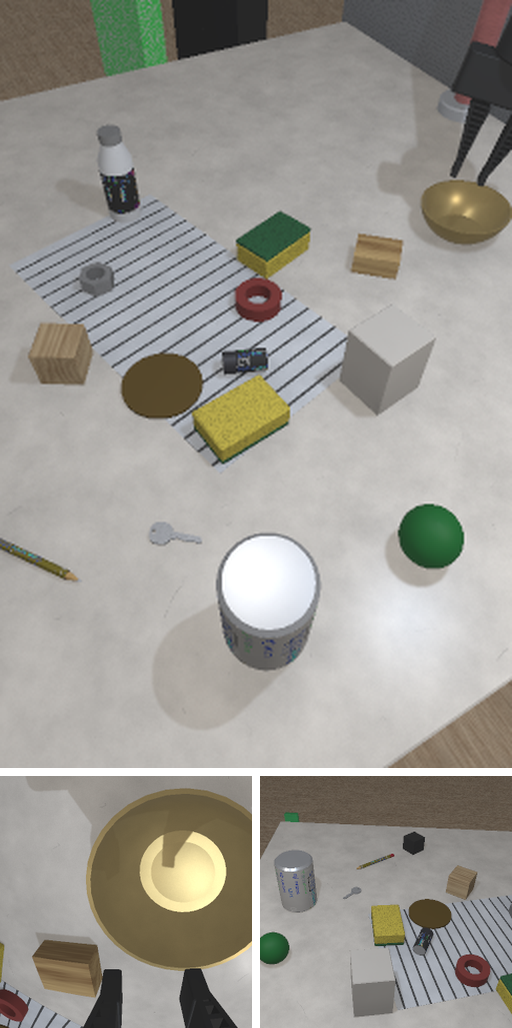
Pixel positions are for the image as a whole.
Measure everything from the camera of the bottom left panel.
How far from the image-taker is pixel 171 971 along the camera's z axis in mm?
215

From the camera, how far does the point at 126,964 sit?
222 mm

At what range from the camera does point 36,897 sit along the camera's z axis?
205 mm

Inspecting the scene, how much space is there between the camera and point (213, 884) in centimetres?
16.3

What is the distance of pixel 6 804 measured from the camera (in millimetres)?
167

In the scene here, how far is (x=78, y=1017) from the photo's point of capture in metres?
0.288

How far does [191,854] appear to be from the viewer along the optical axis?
0.157 meters

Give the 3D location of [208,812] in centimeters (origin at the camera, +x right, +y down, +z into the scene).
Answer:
(5.0, -5.5, 12.5)

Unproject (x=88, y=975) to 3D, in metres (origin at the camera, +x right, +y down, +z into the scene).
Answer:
(-0.035, 0.067, 0.199)

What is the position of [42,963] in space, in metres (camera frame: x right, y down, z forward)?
(-0.082, 0.059, 0.205)

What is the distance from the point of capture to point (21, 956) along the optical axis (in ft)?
0.820

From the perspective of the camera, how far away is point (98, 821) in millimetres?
163
